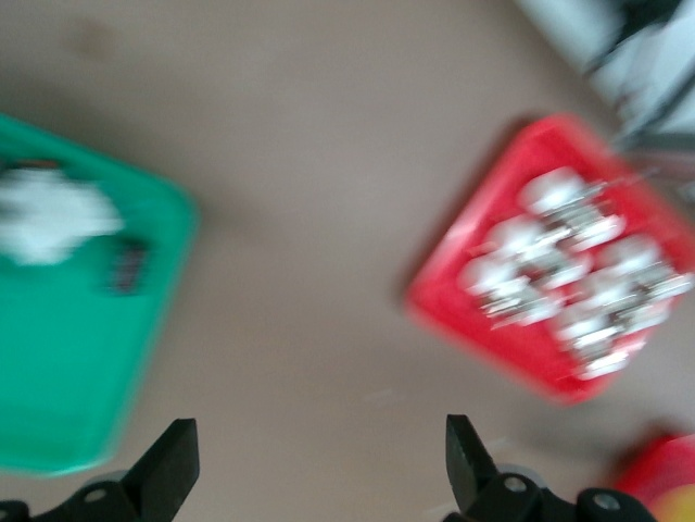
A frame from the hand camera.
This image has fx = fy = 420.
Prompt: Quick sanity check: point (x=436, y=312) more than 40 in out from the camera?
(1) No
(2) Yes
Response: 1

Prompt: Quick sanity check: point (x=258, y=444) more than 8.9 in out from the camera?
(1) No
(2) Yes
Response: 2

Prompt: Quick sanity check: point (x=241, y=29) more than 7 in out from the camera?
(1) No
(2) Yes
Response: 2

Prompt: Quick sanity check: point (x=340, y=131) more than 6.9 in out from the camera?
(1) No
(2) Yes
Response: 2

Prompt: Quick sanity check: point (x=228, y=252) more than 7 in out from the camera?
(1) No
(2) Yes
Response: 2

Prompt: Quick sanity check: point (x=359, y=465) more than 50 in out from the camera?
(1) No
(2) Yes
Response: 1

